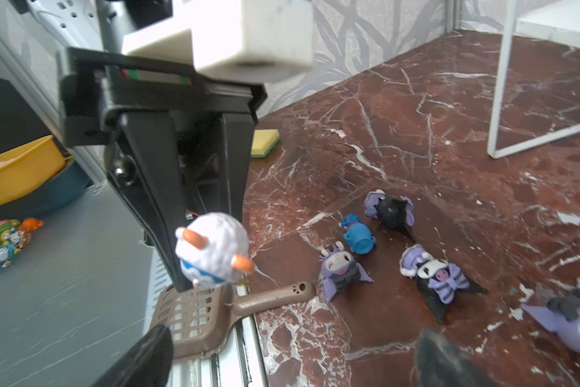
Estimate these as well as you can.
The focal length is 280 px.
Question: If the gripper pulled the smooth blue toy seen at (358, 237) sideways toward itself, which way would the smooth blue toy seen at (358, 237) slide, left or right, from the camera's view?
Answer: Left.

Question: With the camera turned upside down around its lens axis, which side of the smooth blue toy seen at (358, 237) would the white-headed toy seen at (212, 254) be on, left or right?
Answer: Right.

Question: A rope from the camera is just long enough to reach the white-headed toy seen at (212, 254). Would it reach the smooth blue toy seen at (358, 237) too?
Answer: No.

